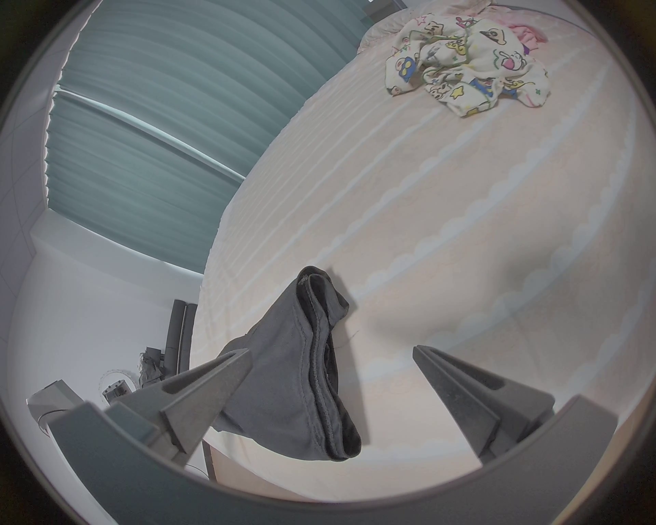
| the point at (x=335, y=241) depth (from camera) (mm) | 233 |
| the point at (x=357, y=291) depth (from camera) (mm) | 183 |
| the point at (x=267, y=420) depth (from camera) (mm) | 176 |
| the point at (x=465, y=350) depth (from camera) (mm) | 98 |
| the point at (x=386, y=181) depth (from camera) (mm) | 203 |
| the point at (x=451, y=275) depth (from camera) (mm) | 124 |
